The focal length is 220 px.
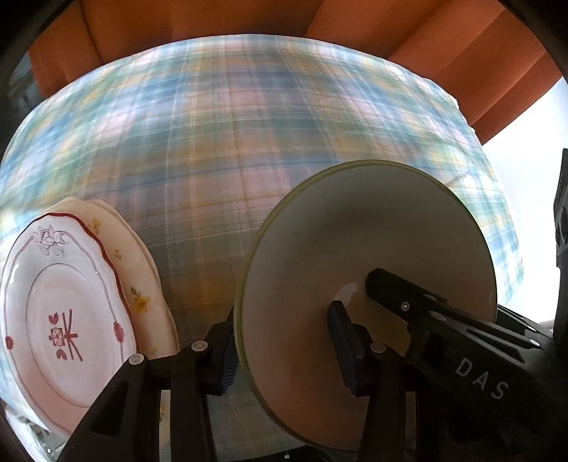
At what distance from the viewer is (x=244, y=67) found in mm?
233

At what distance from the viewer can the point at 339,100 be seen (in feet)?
0.816

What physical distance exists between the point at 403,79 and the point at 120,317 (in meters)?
0.618

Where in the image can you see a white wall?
(525, 177)

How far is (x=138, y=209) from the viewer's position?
151 millimetres

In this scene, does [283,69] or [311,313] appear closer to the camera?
[311,313]

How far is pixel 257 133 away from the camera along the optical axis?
0.198m

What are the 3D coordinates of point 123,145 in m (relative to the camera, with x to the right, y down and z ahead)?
(-0.169, -0.107, 0.162)

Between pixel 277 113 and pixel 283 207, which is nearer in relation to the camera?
pixel 283 207

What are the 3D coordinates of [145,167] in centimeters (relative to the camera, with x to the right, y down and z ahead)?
(-13.0, -7.5, 16.2)

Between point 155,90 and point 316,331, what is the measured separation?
1.063 feet

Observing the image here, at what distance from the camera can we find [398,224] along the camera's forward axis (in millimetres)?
110

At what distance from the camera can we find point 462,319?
6.1 centimetres

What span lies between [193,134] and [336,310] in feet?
0.659

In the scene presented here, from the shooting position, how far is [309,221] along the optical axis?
0.108 m

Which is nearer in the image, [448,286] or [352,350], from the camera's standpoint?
[352,350]

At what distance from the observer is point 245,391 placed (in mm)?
132

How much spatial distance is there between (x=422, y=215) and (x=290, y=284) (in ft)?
0.261
